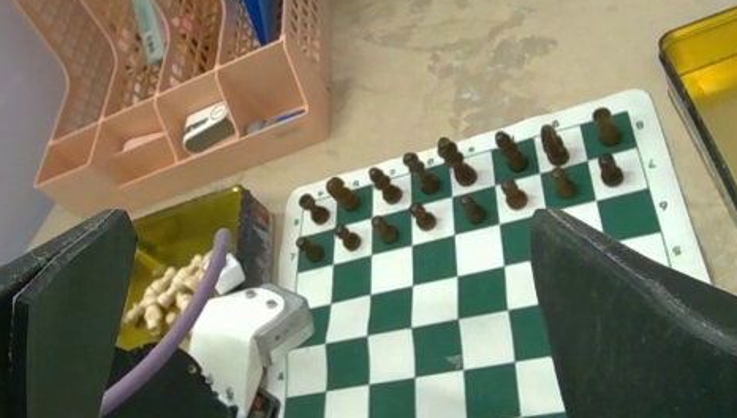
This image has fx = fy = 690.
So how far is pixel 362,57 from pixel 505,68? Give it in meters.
0.171
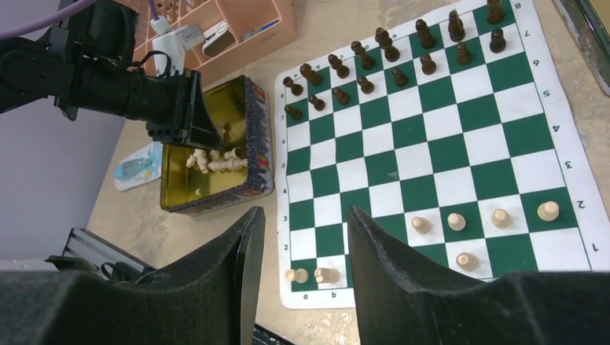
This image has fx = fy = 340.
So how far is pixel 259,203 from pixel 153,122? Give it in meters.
0.174
